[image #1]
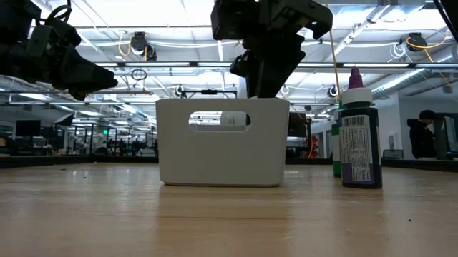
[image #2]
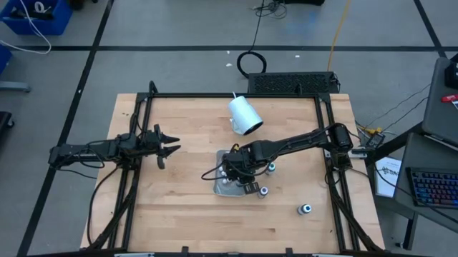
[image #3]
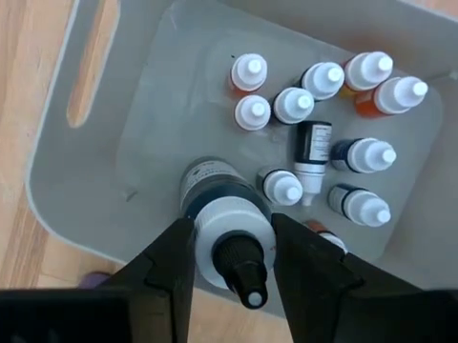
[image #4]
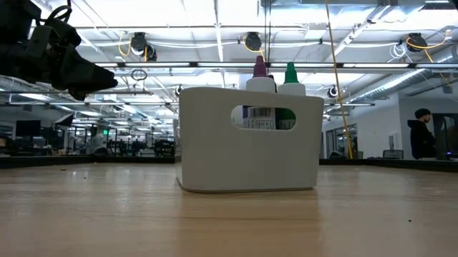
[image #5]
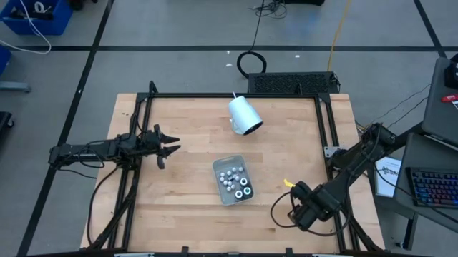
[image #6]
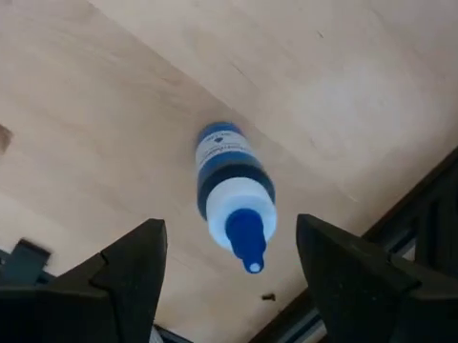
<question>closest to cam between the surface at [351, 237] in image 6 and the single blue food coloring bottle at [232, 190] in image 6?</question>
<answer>The surface at [351, 237] in image 6</answer>
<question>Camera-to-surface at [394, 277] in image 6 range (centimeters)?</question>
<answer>6.6 centimetres</answer>
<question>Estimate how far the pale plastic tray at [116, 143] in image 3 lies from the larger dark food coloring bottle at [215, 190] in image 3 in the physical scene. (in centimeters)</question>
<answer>10.0 centimetres</answer>
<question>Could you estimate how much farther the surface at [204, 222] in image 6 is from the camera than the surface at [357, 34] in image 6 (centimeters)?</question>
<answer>3.9 centimetres</answer>
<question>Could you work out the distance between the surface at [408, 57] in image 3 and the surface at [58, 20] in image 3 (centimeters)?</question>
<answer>20.3 centimetres</answer>
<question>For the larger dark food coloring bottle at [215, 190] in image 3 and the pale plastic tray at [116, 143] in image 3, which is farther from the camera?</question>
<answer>The pale plastic tray</answer>
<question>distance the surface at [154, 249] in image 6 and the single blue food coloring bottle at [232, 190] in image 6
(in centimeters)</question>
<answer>5.1 centimetres</answer>
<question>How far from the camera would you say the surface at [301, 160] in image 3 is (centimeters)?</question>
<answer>18.2 centimetres</answer>
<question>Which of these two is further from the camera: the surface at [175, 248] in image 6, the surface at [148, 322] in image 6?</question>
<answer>The surface at [175, 248] in image 6</answer>
